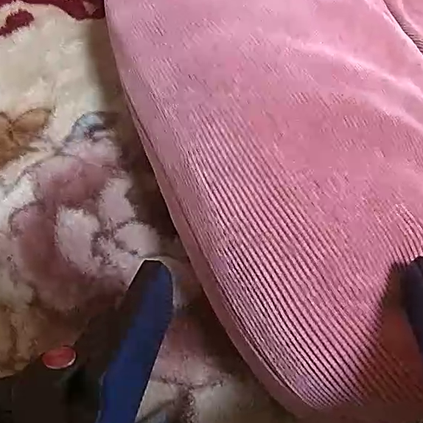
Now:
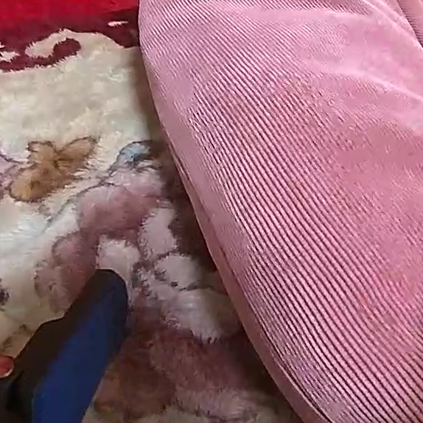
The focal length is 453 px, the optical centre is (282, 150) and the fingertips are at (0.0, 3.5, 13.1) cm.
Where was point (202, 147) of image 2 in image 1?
[167, 117]
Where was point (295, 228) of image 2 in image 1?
[262, 203]
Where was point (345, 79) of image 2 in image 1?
[314, 53]
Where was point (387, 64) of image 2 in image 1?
[356, 38]
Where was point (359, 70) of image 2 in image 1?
[329, 44]
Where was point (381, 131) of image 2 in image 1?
[350, 107]
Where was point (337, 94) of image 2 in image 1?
[307, 68]
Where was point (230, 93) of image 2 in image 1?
[198, 62]
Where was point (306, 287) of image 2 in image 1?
[272, 263]
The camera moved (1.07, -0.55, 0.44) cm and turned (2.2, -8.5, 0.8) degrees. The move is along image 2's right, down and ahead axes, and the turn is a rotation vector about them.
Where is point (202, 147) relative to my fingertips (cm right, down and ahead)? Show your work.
In image 1: (167, 117)
Lens distortion: small
Corrected for the turn = (167, 117) rotated by (-2.2, 8.5, -0.8) degrees = (236, 136)
Shift in x = 236 − 202 = 34 px
Pixels from centre = 236 − 282 = -46 px
Depth = (focal length × move right − pixels from centre × move ahead) / shift = (453 × 1.07 − (-46) × 0.44) / 34 = (484.71 − (-20.24)) / 34 = 504.95 / 34 = 14.9 cm
Right of the camera = (x − centre x) × depth / focal length = (202 − 282) × 14.9 / 453 = -2.6 cm
Down from the camera = (y − centre y) × depth / focal length = (147 − 150) × 14.9 / 453 = -0.1 cm
Offset = (right, down, depth) − fingertips = (-2.6, -0.1, 14.9) − (0.0, 3.5, 13.1) = (-2.6, -3.6, 1.8) cm
Between the fingers? no
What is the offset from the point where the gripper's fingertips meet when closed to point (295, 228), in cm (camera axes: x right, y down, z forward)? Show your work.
In image 1: (262, 203)
Lens distortion: small
Corrected for the turn = (262, 203) rotated by (-2.2, 8.5, -0.8) degrees = (330, 221)
Shift in x = 330 − 295 = 35 px
Pixels from centre = 330 − 282 = 48 px
Depth = (focal length × move right − pixels from centre × move ahead) / shift = (453 × 1.07 − 48 × 0.44) / 35 = (484.71 − 21.12) / 35 = 463.59 / 35 = 13.2 cm
Right of the camera = (x − centre x) × depth / focal length = (295 − 282) × 13.2 / 453 = 0.4 cm
Down from the camera = (y − centre y) × depth / focal length = (228 − 150) × 13.2 / 453 = 2.3 cm
Offset = (right, down, depth) − fingertips = (0.4, 2.3, 13.2) − (0.0, 3.5, 13.1) = (0.4, -1.2, 0.1) cm
Between the fingers? maybe
